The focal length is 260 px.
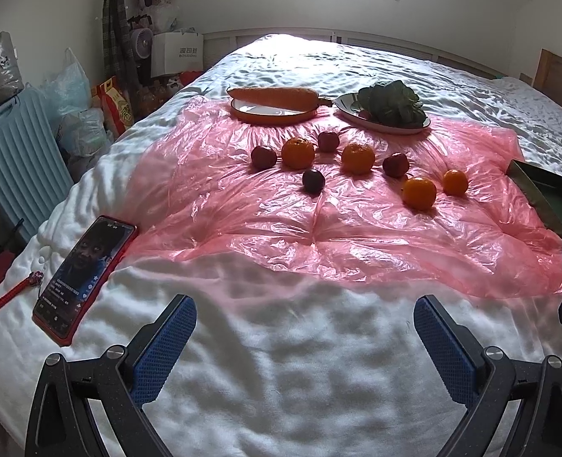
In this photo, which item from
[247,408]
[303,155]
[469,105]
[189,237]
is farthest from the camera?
[469,105]

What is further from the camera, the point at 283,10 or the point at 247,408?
the point at 283,10

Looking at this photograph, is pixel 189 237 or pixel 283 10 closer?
pixel 189 237

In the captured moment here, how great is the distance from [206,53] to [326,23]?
39.54 inches

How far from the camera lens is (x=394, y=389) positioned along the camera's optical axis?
0.416ft

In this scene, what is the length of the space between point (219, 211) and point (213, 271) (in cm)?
6.9

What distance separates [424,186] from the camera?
0.256 metres

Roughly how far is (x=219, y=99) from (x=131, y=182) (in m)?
0.313

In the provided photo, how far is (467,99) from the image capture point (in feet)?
1.785

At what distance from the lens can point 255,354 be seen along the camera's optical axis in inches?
6.22

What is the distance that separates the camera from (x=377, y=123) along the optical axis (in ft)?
1.317

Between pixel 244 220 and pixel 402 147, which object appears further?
pixel 402 147

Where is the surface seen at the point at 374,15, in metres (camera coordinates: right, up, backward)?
(0.663, 1.605, -1.352)

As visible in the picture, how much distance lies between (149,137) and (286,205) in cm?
30.1

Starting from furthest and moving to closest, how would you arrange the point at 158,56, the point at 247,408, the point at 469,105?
the point at 158,56, the point at 469,105, the point at 247,408

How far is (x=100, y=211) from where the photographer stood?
28.0cm

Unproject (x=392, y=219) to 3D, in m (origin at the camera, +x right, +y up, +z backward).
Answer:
(0.108, 0.008, -0.234)

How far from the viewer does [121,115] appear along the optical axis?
1294mm

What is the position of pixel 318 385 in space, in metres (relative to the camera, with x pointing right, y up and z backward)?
(0.021, -0.098, -0.138)

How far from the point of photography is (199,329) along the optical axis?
0.172m

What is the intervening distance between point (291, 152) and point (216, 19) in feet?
6.720

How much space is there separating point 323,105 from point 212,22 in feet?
6.252

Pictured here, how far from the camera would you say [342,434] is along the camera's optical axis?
114 millimetres
